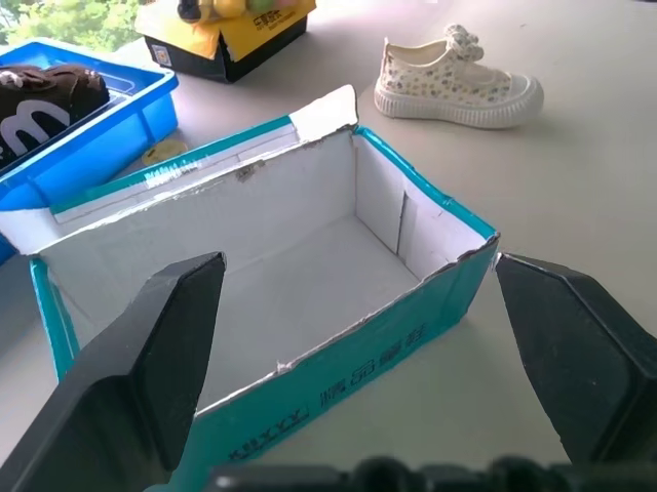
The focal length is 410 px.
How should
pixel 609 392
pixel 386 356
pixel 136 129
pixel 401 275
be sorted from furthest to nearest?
pixel 136 129
pixel 401 275
pixel 386 356
pixel 609 392

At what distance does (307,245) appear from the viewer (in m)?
0.32

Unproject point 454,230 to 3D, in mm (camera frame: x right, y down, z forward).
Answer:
(73, -10, 232)

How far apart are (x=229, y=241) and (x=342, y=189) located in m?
0.09

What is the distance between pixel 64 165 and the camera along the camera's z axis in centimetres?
33.5

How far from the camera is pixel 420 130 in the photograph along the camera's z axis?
0.41 metres

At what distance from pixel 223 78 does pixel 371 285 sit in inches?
13.44

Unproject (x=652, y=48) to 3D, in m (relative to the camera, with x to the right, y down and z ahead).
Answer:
(0.403, -0.247, 0.494)

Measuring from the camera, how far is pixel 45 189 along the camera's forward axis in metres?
0.33

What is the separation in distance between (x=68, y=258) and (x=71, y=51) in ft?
1.09

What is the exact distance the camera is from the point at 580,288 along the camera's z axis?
0.07 m

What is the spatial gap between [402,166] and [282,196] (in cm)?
8.4

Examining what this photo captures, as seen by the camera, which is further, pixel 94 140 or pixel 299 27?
pixel 299 27

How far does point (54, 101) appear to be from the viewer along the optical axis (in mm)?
358

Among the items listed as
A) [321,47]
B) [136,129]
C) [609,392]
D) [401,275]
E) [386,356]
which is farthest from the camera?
[321,47]

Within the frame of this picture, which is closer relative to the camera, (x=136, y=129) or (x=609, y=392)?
(x=609, y=392)

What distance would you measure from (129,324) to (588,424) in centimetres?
8.1

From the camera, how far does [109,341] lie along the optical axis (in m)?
0.06

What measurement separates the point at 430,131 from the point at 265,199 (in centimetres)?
21.4

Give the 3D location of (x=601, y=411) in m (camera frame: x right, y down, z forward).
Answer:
(0.046, 0.028, 0.067)

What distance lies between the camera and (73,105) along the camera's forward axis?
37.1 centimetres

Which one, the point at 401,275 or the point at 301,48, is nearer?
the point at 401,275

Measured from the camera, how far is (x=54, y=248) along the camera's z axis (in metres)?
0.22
